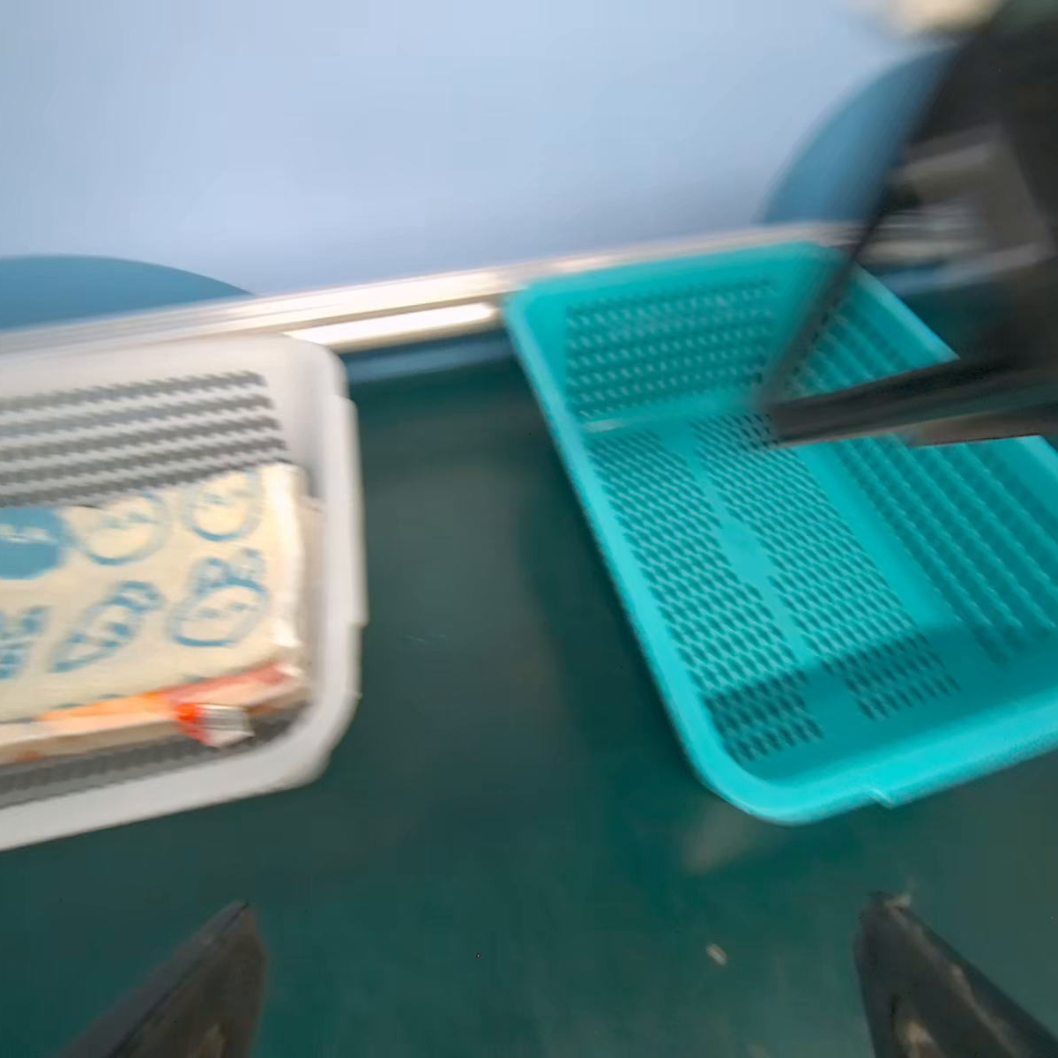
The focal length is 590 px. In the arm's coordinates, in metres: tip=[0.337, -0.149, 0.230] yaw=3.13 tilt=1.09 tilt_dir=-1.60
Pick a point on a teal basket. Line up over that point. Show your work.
Teal basket: pixel (904, 614)
Where the gripper would land: (533, 965)
Offset right in the picture ≈ 0.234 m
Offset up in the picture ≈ 0.174 m
Picture right, in the arm's axes = (cos(yaw), sin(yaw)) = (cos(3.13), sin(3.13)) = (-1.000, 0.012)
Picture up, in the arm's axes = (-sin(yaw), cos(yaw)) = (-0.012, -1.000)
Move = offset right * picture right + offset up * picture up = 0.234 * (-1.000, 0.012) + 0.174 * (-0.012, -1.000) = (-0.236, -0.171) m
Target = tip + move = (0.337, -0.149) + (-0.236, -0.171) = (0.101, -0.320) m
Distance to move = sqrt((-0.236)^2 + (-0.171)^2) = 0.291 m
Lined up before the move (within 0.02 m)? 0.291 >= 0.02, so no
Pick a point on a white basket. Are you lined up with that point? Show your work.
White basket: pixel (46, 428)
Where the gripper would land: (533, 965)
Offset right in the picture ≈ -0.298 m
Offset up in the picture ≈ 0.250 m
Picture right, in the arm's axes = (cos(yaw), sin(yaw)) = (cos(3.13), sin(3.13)) = (-1.000, 0.012)
Picture up, in the arm's axes = (-sin(yaw), cos(yaw)) = (-0.012, -1.000)
Move = offset right * picture right + offset up * picture up = -0.298 * (-1.000, 0.012) + 0.250 * (-0.012, -1.000) = (0.295, -0.254) m
Target = tip + move = (0.337, -0.149) + (0.295, -0.254) = (0.632, -0.403) m
Distance to move = sqrt(0.295^2 + (-0.254)^2) = 0.389 m
Lined up (within 0.02 m)? 0.389 >= 0.02, so no
